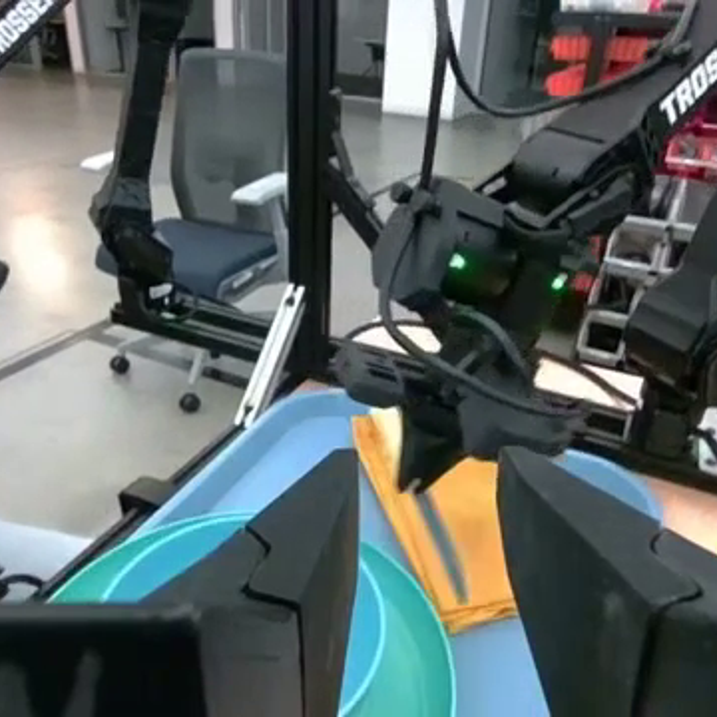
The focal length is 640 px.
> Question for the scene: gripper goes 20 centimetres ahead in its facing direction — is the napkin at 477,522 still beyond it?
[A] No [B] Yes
B
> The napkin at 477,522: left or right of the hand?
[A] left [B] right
B
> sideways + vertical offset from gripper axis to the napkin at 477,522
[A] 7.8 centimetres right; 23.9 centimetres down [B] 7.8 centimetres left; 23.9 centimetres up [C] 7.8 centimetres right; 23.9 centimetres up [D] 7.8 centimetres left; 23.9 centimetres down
A
